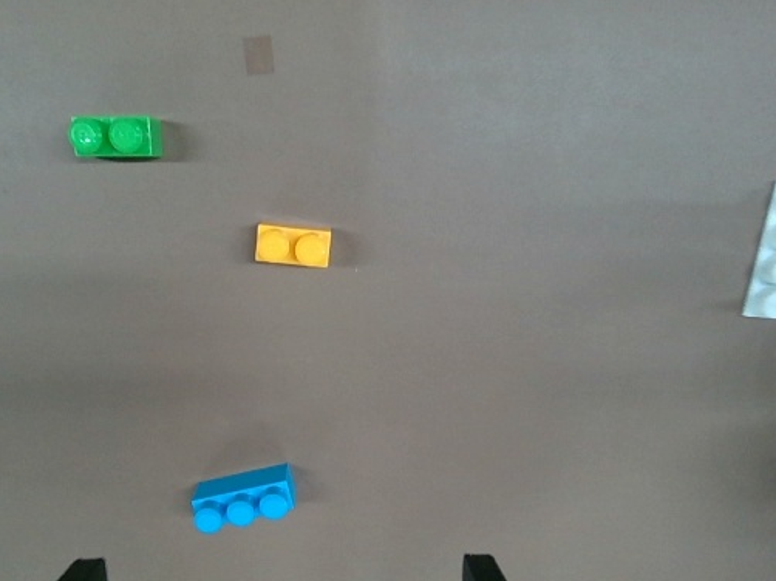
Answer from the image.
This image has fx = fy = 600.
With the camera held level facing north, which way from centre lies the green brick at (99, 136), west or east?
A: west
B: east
A

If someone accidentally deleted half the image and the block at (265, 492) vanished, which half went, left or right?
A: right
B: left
B

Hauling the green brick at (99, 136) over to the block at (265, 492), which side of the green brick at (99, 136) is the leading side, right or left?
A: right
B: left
A

